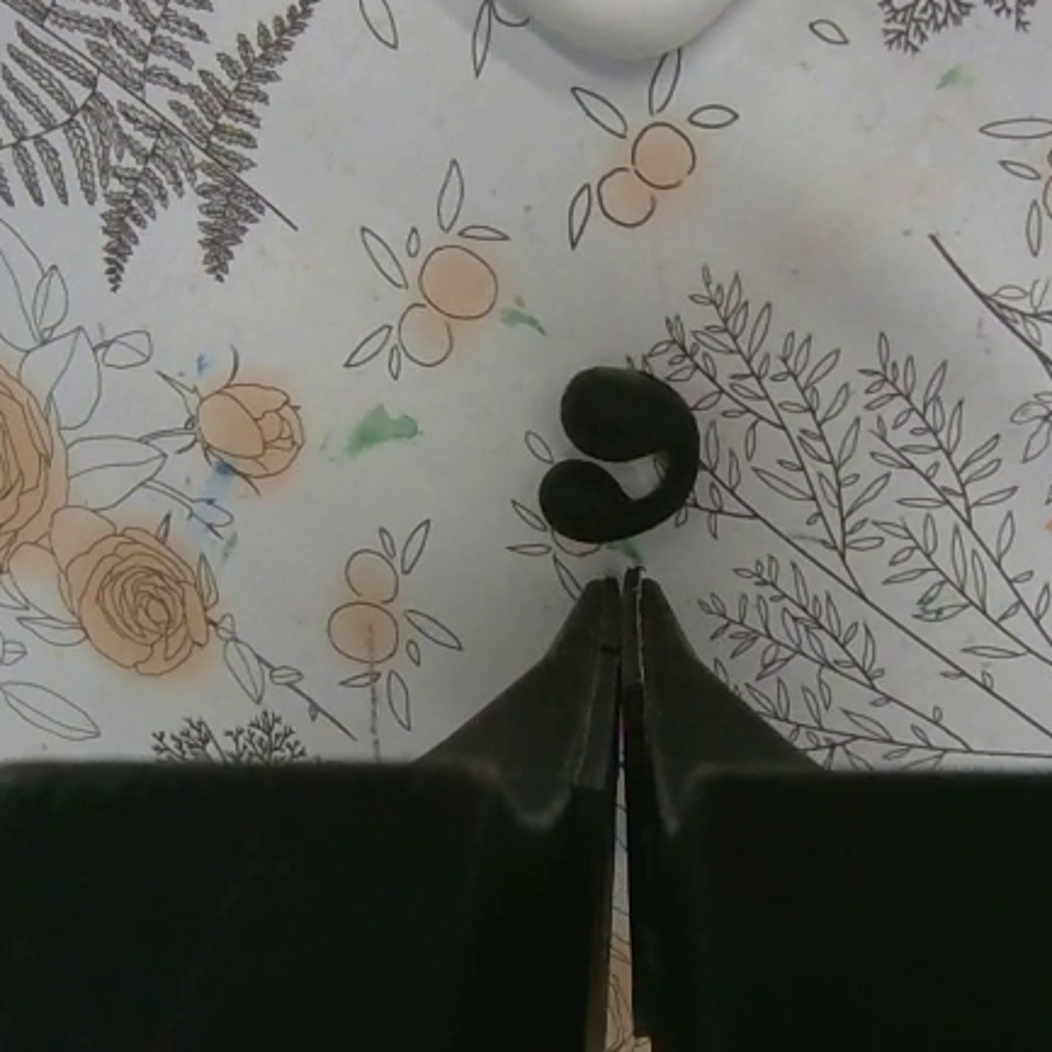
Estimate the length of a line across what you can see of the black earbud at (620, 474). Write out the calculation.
True size ≈ 2.7 cm
Edge pixels: (604, 542), (645, 375)
Size in pixels = √((645 − 604)² + (542 − 375)²) = 172 px
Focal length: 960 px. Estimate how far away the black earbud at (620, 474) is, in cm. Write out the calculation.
Depth = focal length × true size / size in pixels = 960 × 2.7 / 172 = 15.1 cm
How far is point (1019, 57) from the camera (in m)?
0.13
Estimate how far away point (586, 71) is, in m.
0.14
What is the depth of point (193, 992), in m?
0.03
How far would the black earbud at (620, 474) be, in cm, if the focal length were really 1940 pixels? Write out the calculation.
Depth = focal length × true size / size in pixels = 1940 × 2.7 / 172 = 30.5 cm
